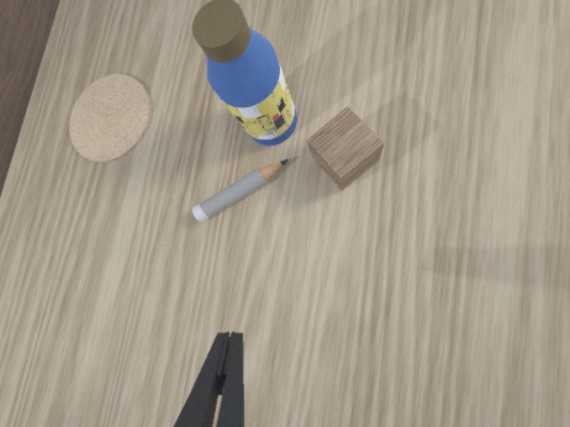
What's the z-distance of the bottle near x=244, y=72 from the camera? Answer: 17.7 centimeters
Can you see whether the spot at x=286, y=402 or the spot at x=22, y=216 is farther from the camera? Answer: the spot at x=22, y=216
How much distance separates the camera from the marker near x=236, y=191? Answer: 25.4 centimeters
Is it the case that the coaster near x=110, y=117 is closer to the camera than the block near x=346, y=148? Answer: no
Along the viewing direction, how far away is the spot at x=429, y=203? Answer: 23.4 centimeters
